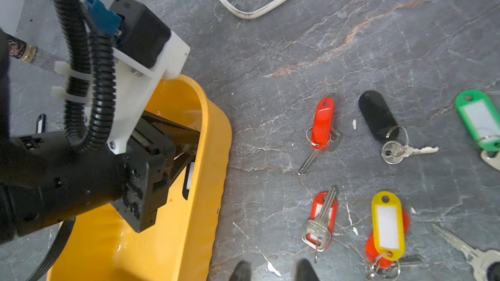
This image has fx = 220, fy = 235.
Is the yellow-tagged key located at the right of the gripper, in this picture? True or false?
true

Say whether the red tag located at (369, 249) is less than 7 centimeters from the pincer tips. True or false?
false

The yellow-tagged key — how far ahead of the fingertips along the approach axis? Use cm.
approx. 6.0 centimeters

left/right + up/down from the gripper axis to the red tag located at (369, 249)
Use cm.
right by 7.9 centimeters and down by 6.9 centimeters

